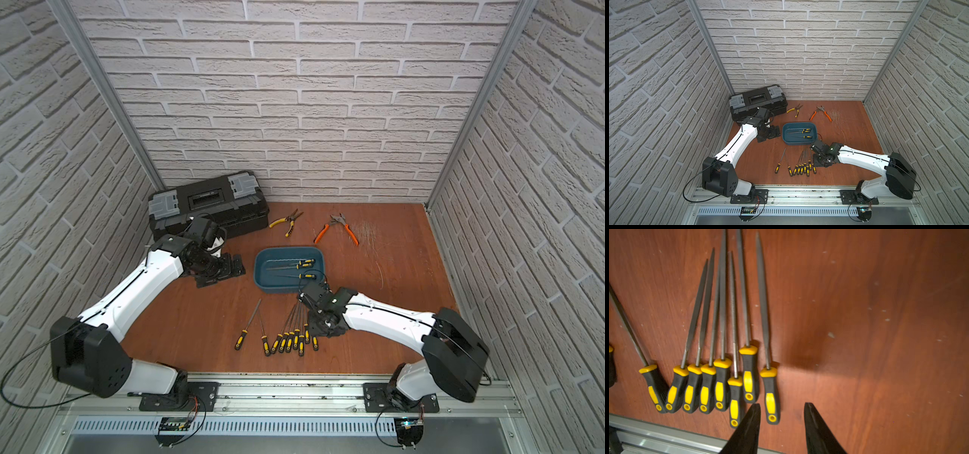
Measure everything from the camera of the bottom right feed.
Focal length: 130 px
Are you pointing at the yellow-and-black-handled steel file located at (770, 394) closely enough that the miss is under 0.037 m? yes
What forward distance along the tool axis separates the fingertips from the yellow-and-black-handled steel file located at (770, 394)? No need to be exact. ~3 cm
